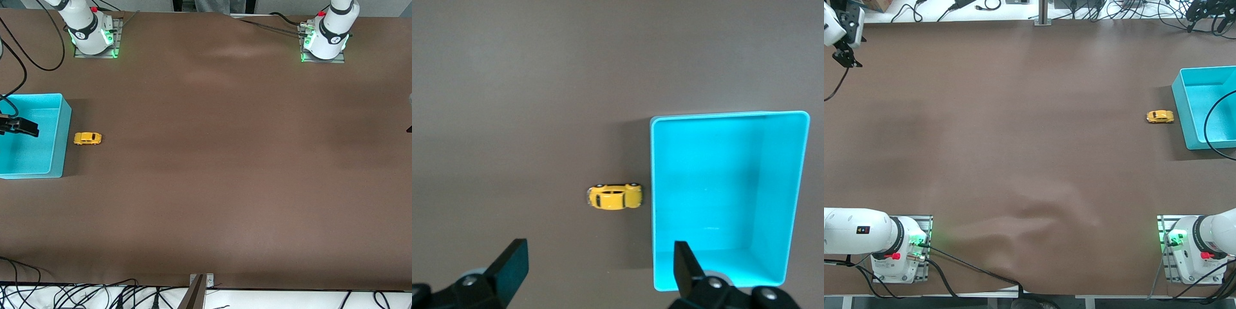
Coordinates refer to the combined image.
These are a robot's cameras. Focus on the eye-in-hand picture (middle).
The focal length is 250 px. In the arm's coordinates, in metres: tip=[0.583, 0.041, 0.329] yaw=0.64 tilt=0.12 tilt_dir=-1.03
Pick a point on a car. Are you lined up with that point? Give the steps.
Car: at (614, 196)
Spot straight below the gripper: (614, 145)
Error right in the image ≈ 0.001 m
Error up in the image ≈ -0.091 m
Image right, in the arm's axes = (cos(yaw), sin(yaw)) = (cos(0.64), sin(0.64)) = (0.802, 0.597)
Image up, in the arm's axes = (-sin(yaw), cos(yaw)) = (-0.597, 0.802)
Move = error right × image right + error up × image up = 0.001 × (0.802, 0.597) + (-0.091) × (-0.597, 0.802) = (0.055, -0.072) m
Target = tip + move = (0.583, 0.041) + (0.055, -0.072) = (0.638, -0.031) m
Distance to move = √(0.055² + (-0.072)²) = 0.091 m
Lined up (within 0.02 m)? 0.091 ≥ 0.02, so no
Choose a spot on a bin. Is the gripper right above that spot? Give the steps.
Bin: at (714, 186)
Spot straight below the gripper: (614, 145)
Error right in the image ≈ 0.205 m
Error up in the image ≈ -0.088 m
Image right, in the arm's axes = (cos(yaw), sin(yaw)) = (cos(0.64), sin(0.64)) = (0.802, 0.597)
Image up, in the arm's axes = (-sin(yaw), cos(yaw)) = (-0.597, 0.802)
Move = error right × image right + error up × image up = 0.205 × (0.802, 0.597) + (-0.088) × (-0.597, 0.802) = (0.217, 0.052) m
Target = tip + move = (0.583, 0.041) + (0.217, 0.052) = (0.800, 0.093) m
Distance to move = √(0.217² + 0.052²) = 0.223 m
Lined up (within 0.02 m)? 0.223 ≥ 0.02, so no
